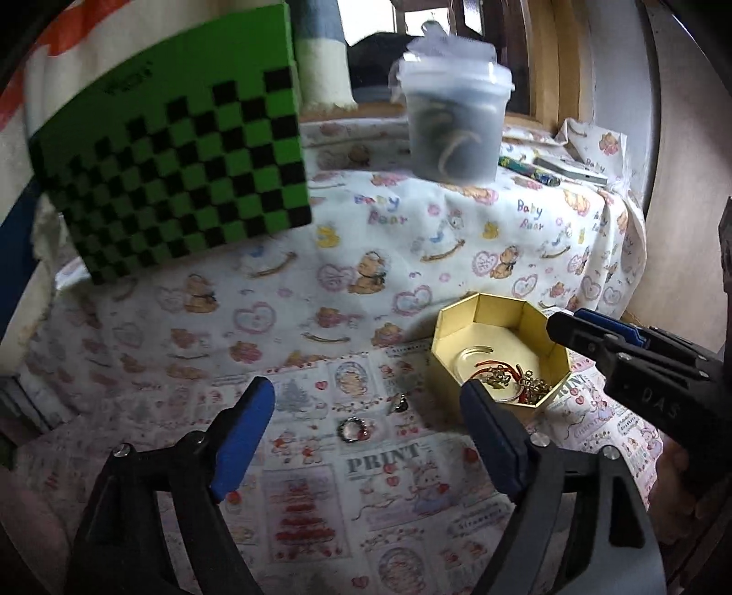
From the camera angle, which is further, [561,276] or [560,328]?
[561,276]

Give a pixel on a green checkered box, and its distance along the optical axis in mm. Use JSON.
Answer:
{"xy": [174, 174], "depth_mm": 112}

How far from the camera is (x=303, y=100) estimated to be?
0.498 ft

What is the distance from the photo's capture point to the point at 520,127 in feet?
0.892

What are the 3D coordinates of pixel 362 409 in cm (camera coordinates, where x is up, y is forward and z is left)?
(-8.3, 21.4, 0.1)

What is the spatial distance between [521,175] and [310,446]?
31.2 cm

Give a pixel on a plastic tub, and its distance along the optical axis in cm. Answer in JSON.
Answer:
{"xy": [453, 133], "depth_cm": 17.2}

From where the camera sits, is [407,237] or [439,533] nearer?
[439,533]

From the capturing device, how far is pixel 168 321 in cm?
19.1

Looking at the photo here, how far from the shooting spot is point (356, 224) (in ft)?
0.599

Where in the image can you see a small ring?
(352, 430)

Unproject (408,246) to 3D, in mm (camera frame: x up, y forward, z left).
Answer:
(44, 203, -33)

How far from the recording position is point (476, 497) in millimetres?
146

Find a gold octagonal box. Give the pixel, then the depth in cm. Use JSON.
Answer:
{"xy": [458, 330], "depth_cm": 26.7}

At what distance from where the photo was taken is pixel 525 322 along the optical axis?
0.246 metres

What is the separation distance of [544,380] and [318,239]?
223 millimetres

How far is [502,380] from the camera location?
0.210 meters

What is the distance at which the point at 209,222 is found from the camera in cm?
13.7

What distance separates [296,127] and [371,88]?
25.4 cm

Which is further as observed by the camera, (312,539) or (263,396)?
(312,539)

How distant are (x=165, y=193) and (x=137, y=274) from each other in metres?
0.084

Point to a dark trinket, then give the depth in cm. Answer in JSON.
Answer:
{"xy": [400, 405], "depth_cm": 21.2}
